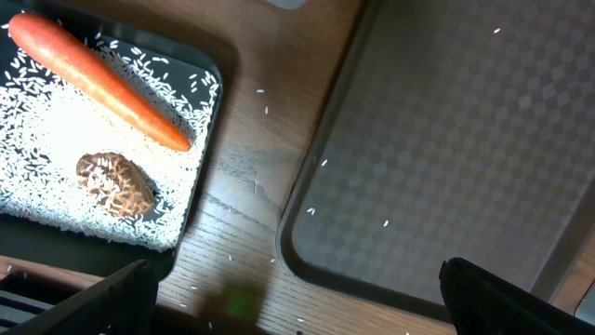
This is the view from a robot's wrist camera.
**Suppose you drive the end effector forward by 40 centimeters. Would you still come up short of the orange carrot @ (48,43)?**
no

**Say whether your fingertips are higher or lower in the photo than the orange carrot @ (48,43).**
lower

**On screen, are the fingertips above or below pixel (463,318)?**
above

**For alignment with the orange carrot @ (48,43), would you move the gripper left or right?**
left

